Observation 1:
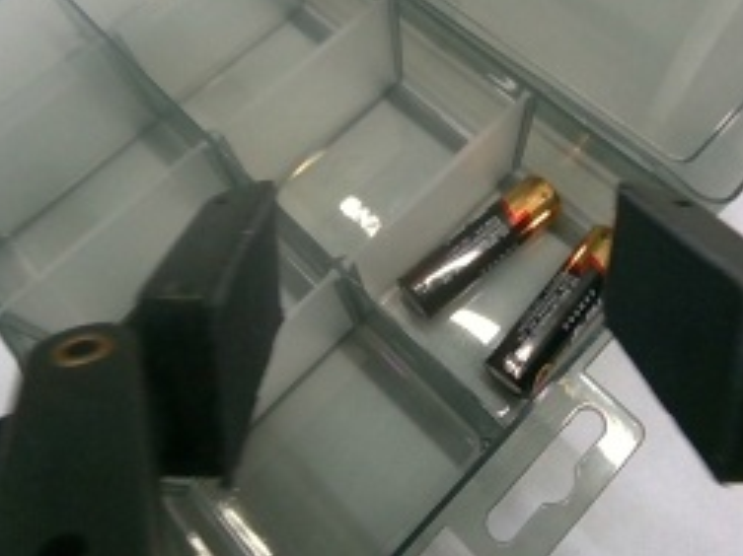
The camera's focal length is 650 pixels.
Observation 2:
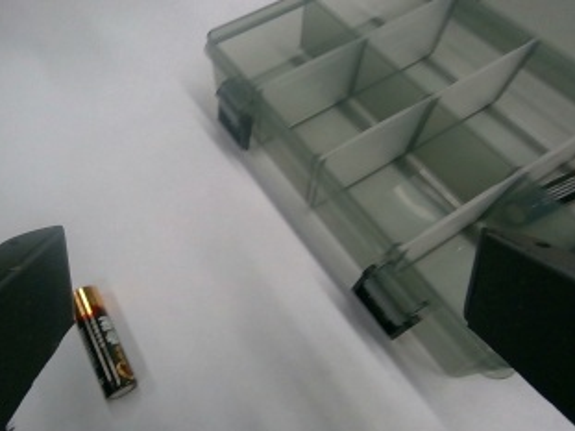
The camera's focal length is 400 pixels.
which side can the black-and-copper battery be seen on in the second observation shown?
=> left
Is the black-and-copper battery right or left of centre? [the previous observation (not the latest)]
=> right
